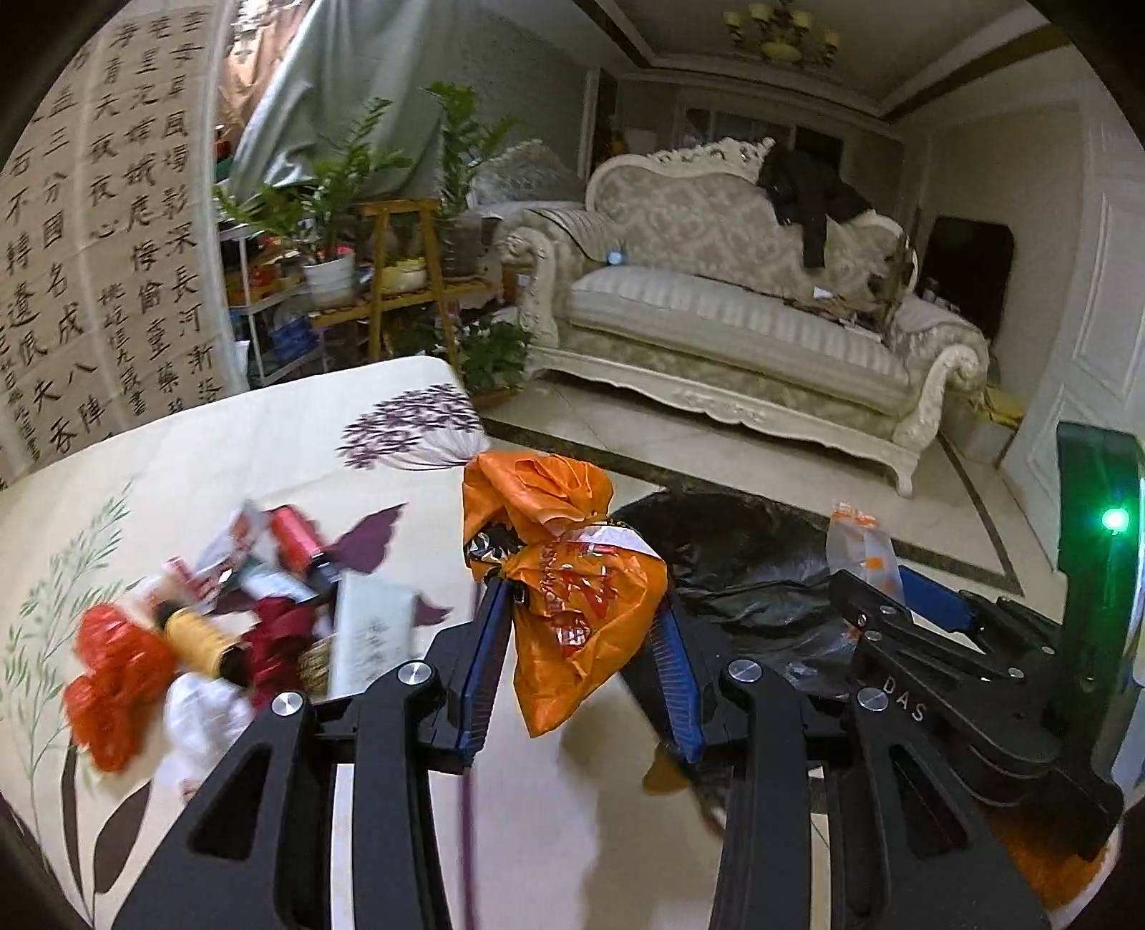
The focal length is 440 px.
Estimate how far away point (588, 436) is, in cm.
147.9
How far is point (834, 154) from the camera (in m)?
2.918
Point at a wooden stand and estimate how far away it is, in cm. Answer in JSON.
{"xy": [439, 292], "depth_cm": 113.4}
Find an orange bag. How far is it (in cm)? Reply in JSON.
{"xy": [594, 579], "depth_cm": 11.0}
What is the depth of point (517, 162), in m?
2.707
